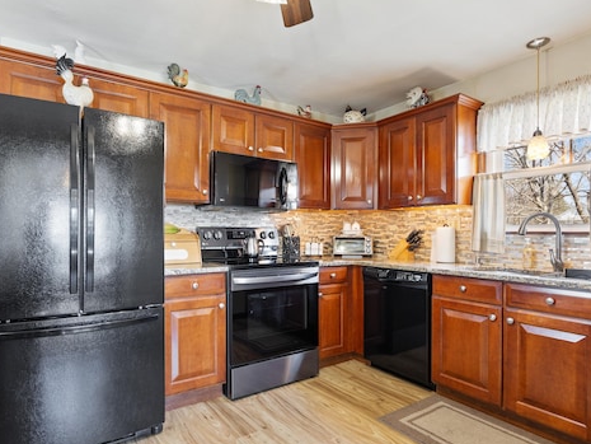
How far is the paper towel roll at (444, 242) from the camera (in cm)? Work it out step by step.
Opposite edges: (444, 225), (444, 263)
Physical span ≈ 32.6 cm
Apparent span = 263 - 225 = 38 px
Focal length ≈ 360 px
Depth = focal length * physical span / apparent span = 360 * 32.6 / 38 = 308.8 cm
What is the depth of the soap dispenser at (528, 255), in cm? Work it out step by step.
Opposite edges: (528, 237), (528, 270)
Physical span ≈ 24.1 cm
Apparent span = 270 - 237 = 33 px
Depth = focal length * physical span / apparent span = 360 * 24.1 / 33 = 262.9 cm
